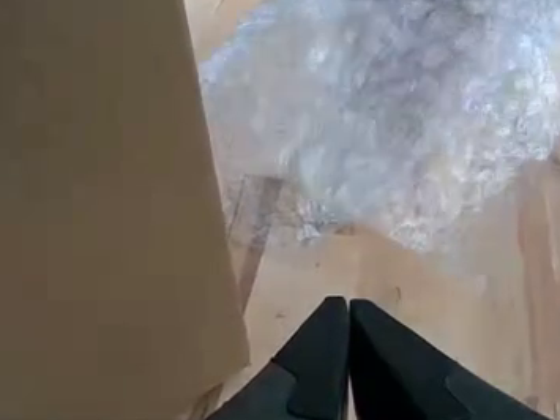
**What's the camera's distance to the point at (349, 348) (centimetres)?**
8.5 centimeters

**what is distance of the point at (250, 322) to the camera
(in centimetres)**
22.3 centimeters

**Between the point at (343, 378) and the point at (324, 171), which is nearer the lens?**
The point at (343, 378)

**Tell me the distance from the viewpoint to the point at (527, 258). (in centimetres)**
24.2 centimeters

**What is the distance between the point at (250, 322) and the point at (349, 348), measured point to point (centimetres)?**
14.2 centimeters

